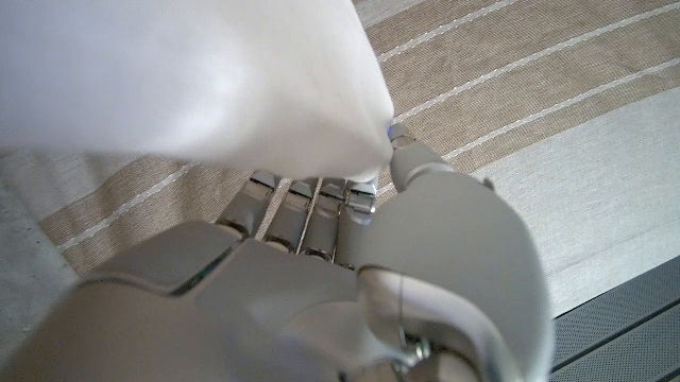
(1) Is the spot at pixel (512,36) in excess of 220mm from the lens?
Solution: yes
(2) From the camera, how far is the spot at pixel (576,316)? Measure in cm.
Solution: ~109.5cm
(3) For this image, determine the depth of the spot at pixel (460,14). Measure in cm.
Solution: ~44.7cm
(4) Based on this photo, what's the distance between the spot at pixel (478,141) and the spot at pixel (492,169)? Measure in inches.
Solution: ~2.7in
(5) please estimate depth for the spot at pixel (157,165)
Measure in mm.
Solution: ~431mm
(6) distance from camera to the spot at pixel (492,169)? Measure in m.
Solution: ~0.519m
